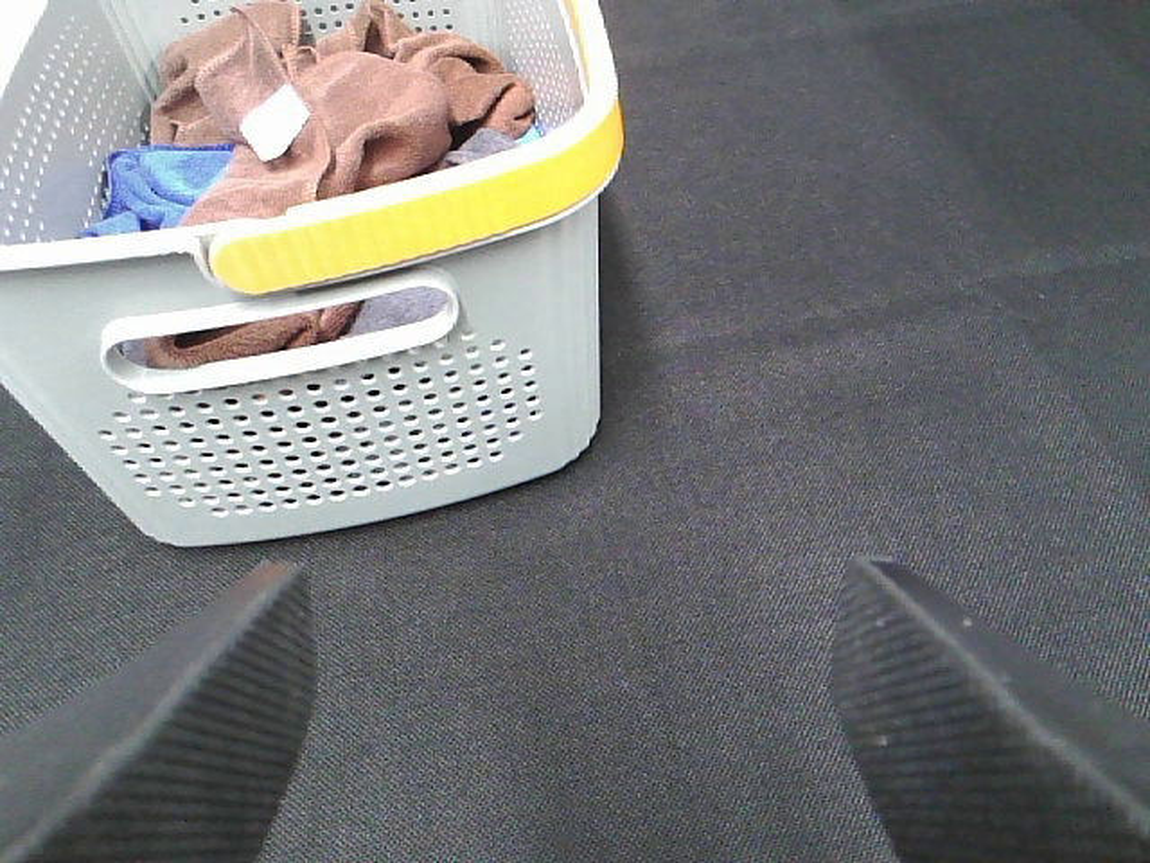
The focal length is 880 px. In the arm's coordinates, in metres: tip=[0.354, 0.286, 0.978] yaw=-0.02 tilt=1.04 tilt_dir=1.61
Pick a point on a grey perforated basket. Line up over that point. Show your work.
Grey perforated basket: pixel (362, 434)
Going straight down, the gripper lands: below the picture
Offset right in the picture: about -0.100 m
Offset up in the picture: about 0.166 m
Picture right, in the arm's axes = (cos(yaw), sin(yaw)) = (cos(-0.02), sin(-0.02)) = (1.000, -0.020)
Picture up, in the arm's axes = (-sin(yaw), cos(yaw)) = (0.020, 1.000)
Move = offset right * picture right + offset up * picture up = -0.100 * (1.000, -0.020) + 0.166 * (0.020, 1.000) = (-0.097, 0.168) m
New position = tip + move = (0.354, 0.286) + (-0.097, 0.168) = (0.257, 0.454) m
Distance to move = sqrt((-0.097)^2 + 0.168^2) = 0.194 m
Lined up already (within 0.02 m)? 0.194 >= 0.02, so no
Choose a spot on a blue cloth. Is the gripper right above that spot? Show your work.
Blue cloth: pixel (153, 180)
Going straight down, the gripper lands: below the picture
Offset right in the picture: about -0.235 m
Offset up in the picture: about 0.332 m
Picture right, in the arm's axes = (cos(yaw), sin(yaw)) = (cos(-0.02), sin(-0.02)) = (1.000, -0.020)
Picture up, in the arm's axes = (-sin(yaw), cos(yaw)) = (0.020, 1.000)
Move = offset right * picture right + offset up * picture up = -0.235 * (1.000, -0.020) + 0.332 * (0.020, 1.000) = (-0.228, 0.337) m
New position = tip + move = (0.354, 0.286) + (-0.228, 0.337) = (0.126, 0.623) m
Distance to move = sqrt((-0.228)^2 + 0.337^2) = 0.407 m
Lined up (within 0.02 m)? 0.407 >= 0.02, so no
